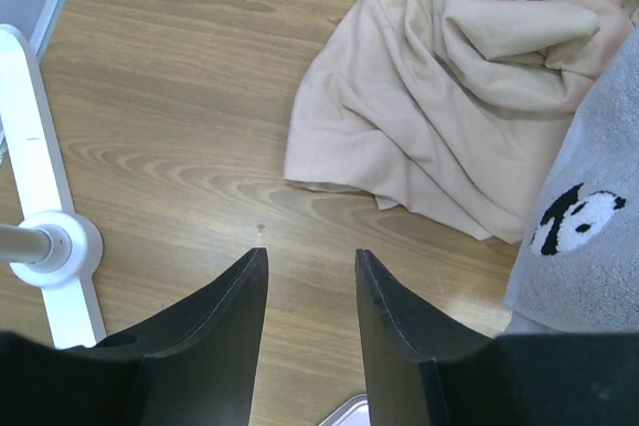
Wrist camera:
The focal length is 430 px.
To be horizontally centred in the wrist-camera photo, does the grey panda cloth located at x=596, y=266 need to move right or left?
[A] left [B] right
Answer: A
Hey, if I nudge the gripper 300 mm forward, are the fingertips going to end up past the beige cloth located at x=439, y=97?
[A] No [B] Yes
Answer: B
Which way do you shift the gripper sideways to widen the gap between it and the beige cloth located at x=439, y=97?
[A] right [B] left
Answer: B
On the screen, to get to the beige cloth located at x=439, y=97, which vertical direction does the grey panda cloth located at x=596, y=266 need to take?
[A] up [B] down
Answer: A
Judging by depth from the camera, is the grey panda cloth located at x=596, y=266 farther or closer than the beige cloth located at x=439, y=97?
[A] closer [B] farther
Answer: A
